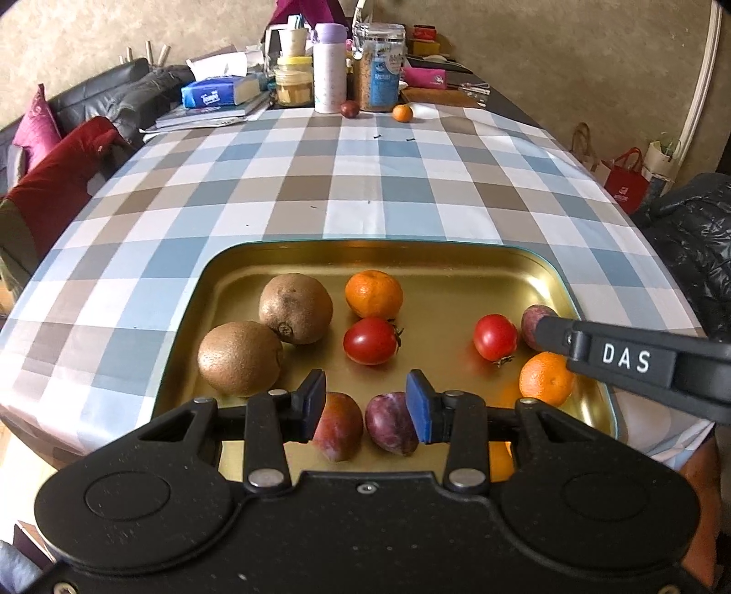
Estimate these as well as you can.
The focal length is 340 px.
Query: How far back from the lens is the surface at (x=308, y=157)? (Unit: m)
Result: approx. 0.461 m
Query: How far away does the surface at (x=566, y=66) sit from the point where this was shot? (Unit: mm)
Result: approx. 1313 mm
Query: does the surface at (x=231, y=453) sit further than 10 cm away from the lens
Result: yes
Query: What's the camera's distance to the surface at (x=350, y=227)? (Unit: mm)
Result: approx. 351 mm
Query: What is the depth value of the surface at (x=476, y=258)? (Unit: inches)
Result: approx. 11.6 in
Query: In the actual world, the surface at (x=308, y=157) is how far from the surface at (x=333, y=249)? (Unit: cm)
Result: approx. 24.7 cm
